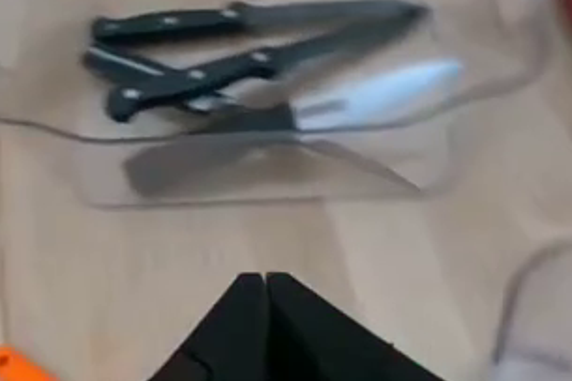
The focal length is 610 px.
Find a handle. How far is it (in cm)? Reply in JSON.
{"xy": [201, 23], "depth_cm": 40.0}
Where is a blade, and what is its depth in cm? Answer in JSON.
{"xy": [368, 104], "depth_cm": 32.6}
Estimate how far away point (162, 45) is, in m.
0.409
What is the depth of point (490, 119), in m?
0.353
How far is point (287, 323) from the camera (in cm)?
8.4
